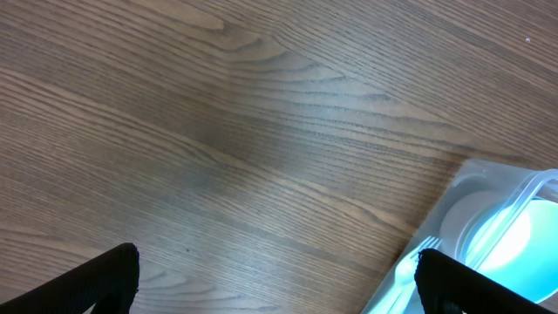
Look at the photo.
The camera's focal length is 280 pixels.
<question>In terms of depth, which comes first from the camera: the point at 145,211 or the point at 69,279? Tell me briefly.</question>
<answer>The point at 69,279 is nearer the lens.</answer>
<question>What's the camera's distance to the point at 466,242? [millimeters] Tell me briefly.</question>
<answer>About 275 millimetres from the camera.</answer>
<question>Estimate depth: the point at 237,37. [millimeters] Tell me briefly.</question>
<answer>I'd estimate 279 millimetres.</answer>
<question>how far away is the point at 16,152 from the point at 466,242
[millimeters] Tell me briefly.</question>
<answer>465 millimetres</answer>
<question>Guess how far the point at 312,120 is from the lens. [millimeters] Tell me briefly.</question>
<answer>About 301 millimetres from the camera.</answer>
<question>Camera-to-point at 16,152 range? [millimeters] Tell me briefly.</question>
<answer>291 millimetres.</answer>
